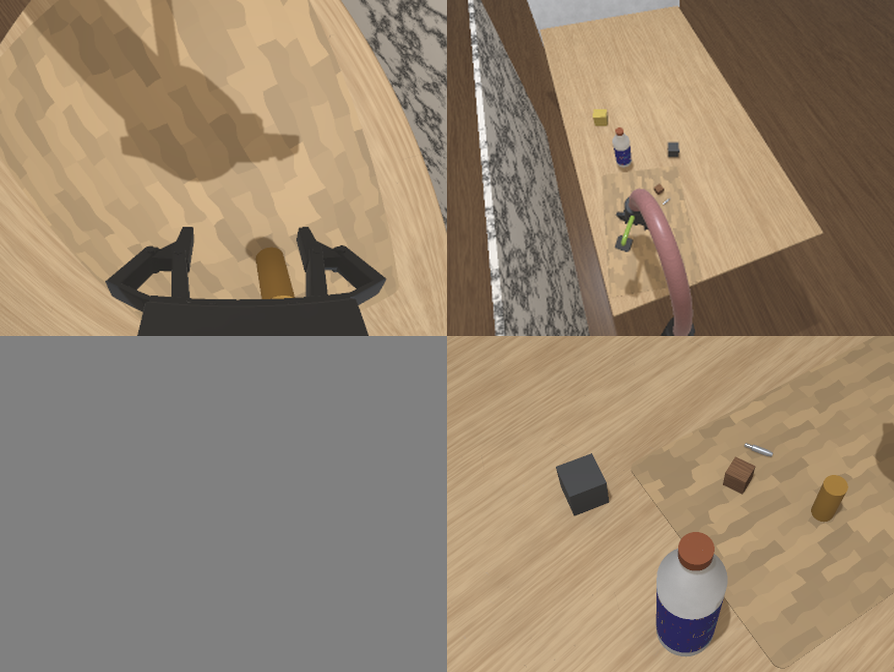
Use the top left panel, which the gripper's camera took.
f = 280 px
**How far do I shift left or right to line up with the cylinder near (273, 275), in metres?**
About 0.028 m to the right.

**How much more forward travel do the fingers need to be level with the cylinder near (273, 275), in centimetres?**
3.5 cm.

